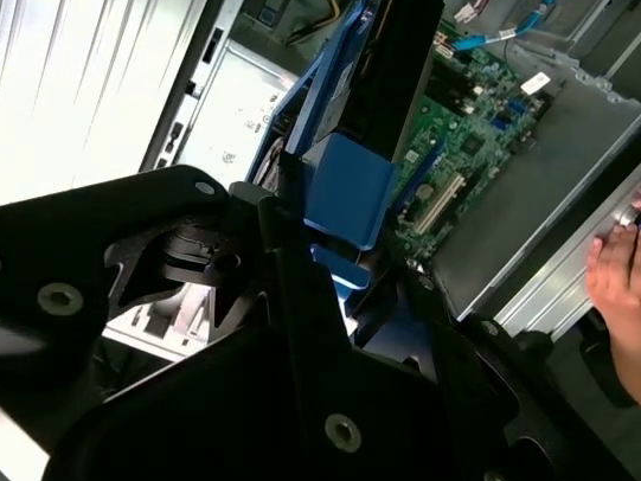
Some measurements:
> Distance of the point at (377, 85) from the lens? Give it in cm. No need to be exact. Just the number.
14
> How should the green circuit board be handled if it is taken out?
Gently, by its edges
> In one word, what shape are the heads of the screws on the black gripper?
Round
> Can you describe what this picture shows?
A black robotic gripper is holding a blue and black part over an open computer case with a green circuit board inside, while a person's hand rests at the right edge.
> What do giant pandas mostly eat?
Bamboo
